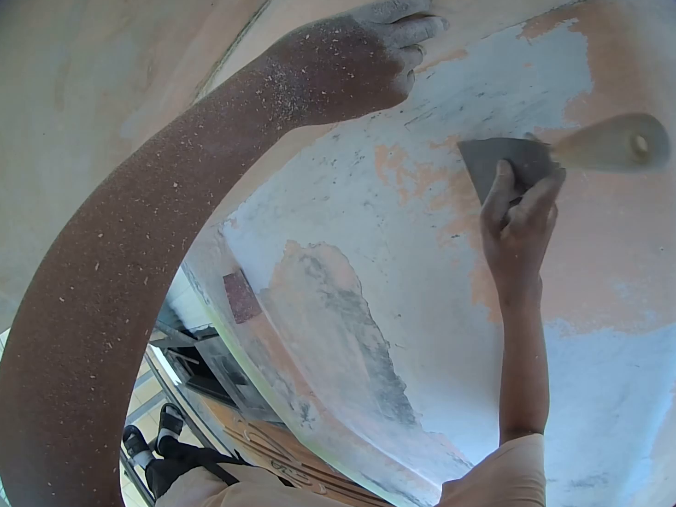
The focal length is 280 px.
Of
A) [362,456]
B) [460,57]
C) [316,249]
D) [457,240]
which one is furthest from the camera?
[362,456]

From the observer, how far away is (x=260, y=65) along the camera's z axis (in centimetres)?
12.8

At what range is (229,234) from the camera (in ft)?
1.749

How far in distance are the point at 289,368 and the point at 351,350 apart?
19.2cm

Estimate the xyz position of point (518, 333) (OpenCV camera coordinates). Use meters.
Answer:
(0.174, 0.074, 0.223)

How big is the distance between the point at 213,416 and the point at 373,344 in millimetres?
2723

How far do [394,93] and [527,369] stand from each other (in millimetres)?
283

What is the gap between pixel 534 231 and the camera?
171mm

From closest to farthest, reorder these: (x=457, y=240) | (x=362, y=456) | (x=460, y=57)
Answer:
(x=460, y=57) → (x=457, y=240) → (x=362, y=456)

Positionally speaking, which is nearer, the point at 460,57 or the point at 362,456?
the point at 460,57

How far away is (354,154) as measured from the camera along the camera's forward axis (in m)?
0.320

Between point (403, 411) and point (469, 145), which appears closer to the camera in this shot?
point (469, 145)

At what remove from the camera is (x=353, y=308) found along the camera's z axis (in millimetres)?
424

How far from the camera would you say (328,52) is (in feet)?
0.428

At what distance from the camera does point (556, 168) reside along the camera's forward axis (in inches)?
5.60

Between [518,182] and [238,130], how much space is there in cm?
20.3

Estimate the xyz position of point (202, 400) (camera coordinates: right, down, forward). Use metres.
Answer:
(-1.353, 1.442, 2.304)

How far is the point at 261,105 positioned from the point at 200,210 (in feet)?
0.213

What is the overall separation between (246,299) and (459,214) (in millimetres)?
424

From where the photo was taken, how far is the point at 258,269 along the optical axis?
0.525 metres

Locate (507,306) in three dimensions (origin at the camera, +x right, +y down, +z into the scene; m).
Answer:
(0.154, 0.046, 0.221)

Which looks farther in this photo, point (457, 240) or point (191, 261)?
point (191, 261)

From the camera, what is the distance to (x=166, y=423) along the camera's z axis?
0.872 m
